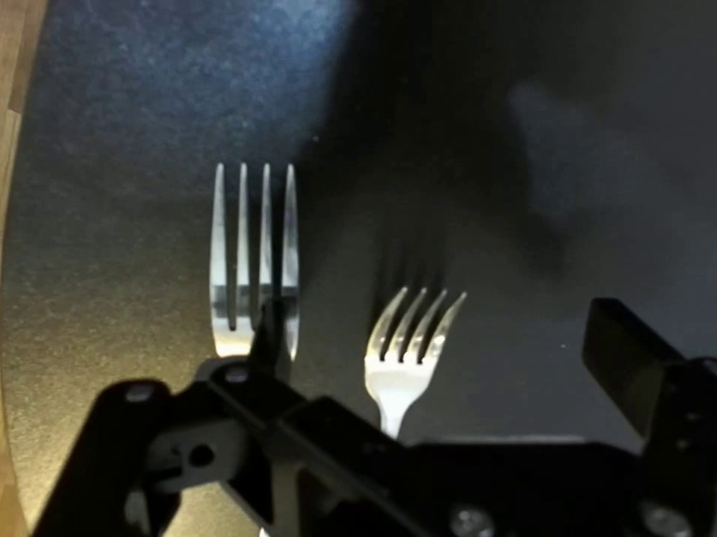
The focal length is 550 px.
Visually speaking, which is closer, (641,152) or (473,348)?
(641,152)

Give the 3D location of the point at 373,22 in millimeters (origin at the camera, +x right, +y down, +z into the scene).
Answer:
(4, -61, 136)

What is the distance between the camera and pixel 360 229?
0.164 m

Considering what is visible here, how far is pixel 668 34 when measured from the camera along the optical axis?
0.140 metres

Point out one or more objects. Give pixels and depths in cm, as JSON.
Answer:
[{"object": "smaller silver fork", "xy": [402, 372], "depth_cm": 19.1}, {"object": "large silver fork", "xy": [243, 274], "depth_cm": 16.9}]

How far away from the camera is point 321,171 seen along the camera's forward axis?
6.08 inches

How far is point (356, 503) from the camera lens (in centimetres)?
7.8

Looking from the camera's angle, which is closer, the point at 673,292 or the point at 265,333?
the point at 265,333

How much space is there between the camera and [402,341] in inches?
7.31

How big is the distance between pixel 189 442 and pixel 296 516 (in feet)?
0.090

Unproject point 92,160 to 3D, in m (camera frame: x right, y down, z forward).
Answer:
(-0.074, -0.030, 0.150)

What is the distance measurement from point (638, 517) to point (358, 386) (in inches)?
5.14

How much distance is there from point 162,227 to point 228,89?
0.046 metres

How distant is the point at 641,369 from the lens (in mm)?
134

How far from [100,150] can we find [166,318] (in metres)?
0.057

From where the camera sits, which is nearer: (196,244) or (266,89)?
(266,89)

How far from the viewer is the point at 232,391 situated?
0.357ft

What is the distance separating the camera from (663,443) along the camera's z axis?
0.087 meters
